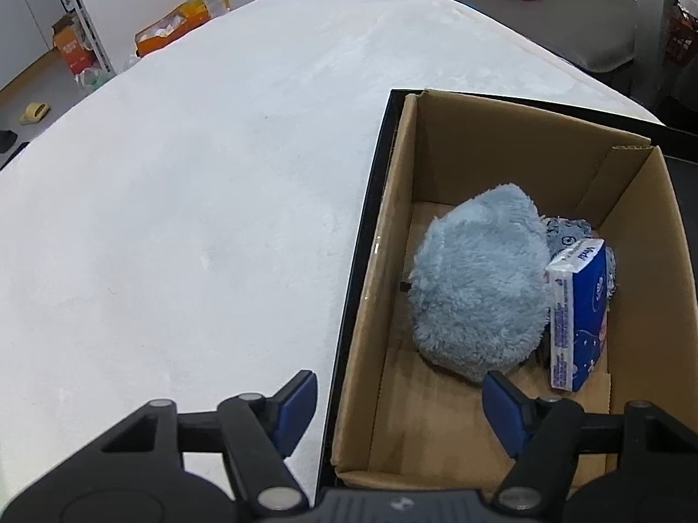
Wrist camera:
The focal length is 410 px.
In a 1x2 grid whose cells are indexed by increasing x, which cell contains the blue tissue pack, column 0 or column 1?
column 1
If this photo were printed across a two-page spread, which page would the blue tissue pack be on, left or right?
right
